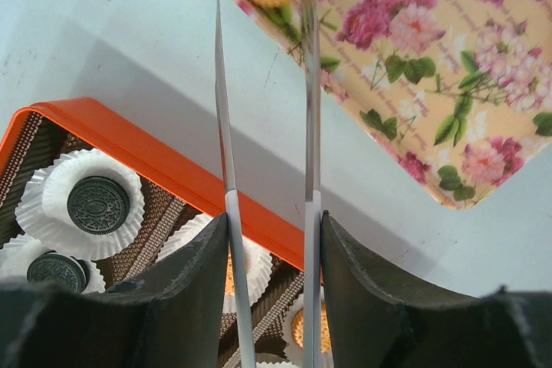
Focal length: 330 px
> If the gripper's lateral error is its position minus the white paper liner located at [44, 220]'s, with leftward positive in the camera view, is that error positive or negative?
Negative
> Where would you grab the white paper liner, its right or left side, to pull it in toward the middle of the image?
Right
